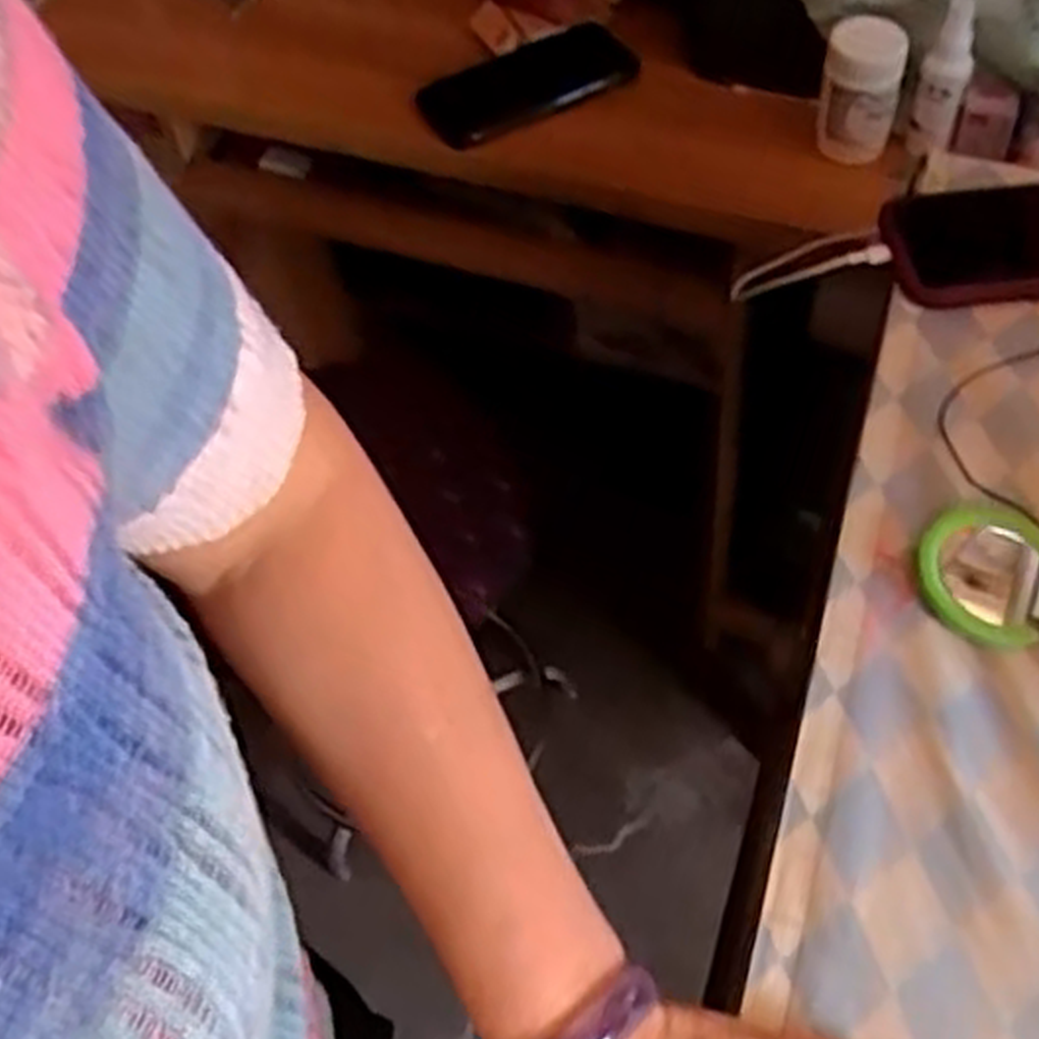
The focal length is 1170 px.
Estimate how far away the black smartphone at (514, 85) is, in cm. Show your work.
Opposite edges: (426, 124), (626, 45)
True size parallel to the image plane ≈ 17.3 cm
Size in pixels = sqrt((626 - 426)^2 + (124 - 45)^2) = 215 px
Depth = focal length * true size / size in pixels = 1170 * 17.3 / 215 = 94.1 cm
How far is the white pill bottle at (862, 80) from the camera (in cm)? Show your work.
Opposite edges: (874, 15), (850, 165)
True size parallel to the image plane ≈ 11.1 cm
Size in pixels = sqrt((874 - 850)^2 + (165 - 15)^2) = 152 px
Depth = focal length * true size / size in pixels = 1170 * 11.1 / 152 = 85.4 cm
